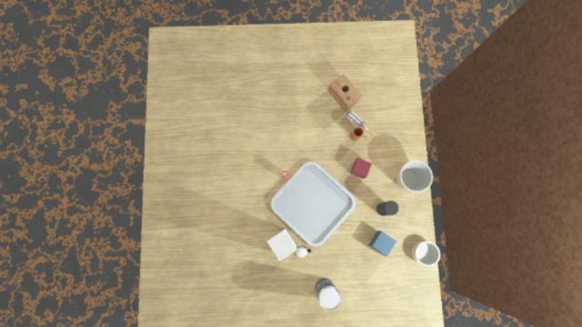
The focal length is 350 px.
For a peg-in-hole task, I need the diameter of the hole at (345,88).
21 mm
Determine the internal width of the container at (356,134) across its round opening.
26 mm
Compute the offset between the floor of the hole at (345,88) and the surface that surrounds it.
32 mm
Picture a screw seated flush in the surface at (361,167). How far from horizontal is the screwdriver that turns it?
90 degrees
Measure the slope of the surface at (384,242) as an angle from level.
0 degrees
